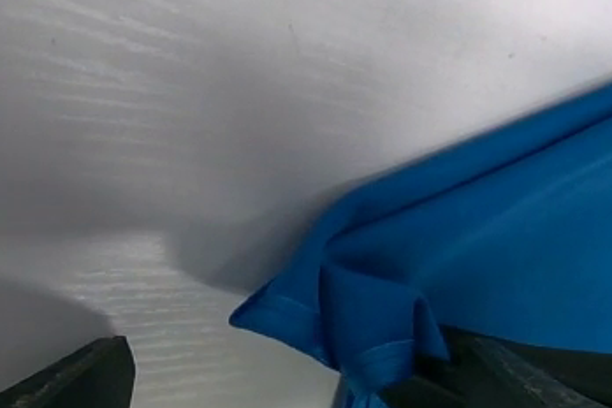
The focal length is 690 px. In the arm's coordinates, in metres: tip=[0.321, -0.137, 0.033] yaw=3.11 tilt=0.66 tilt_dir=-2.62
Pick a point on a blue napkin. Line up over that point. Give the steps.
Blue napkin: pixel (581, 225)
Where the gripper would land: (277, 334)
Gap right in the image ≈ 0.117 m
Gap up in the image ≈ -0.011 m (as if seen from straight overhead; perspective puts the point's pixel above the landing spot)
Image right, in the arm's axes = (cos(yaw), sin(yaw)) = (cos(3.11), sin(3.11)) = (-1.000, 0.032)
Image up, in the arm's axes = (-sin(yaw), cos(yaw)) = (-0.032, -1.000)
Move = gap right * image right + gap up * image up = 0.117 * (-1.000, 0.032) + (-0.011) * (-0.032, -1.000) = (-0.117, 0.015) m
Target = tip + move = (0.321, -0.137) + (-0.117, 0.015) = (0.204, -0.122) m
Distance to move = sqrt((-0.117)^2 + 0.015^2) = 0.118 m
Already lined up (within 0.02 m)? 0.118 >= 0.02, so no
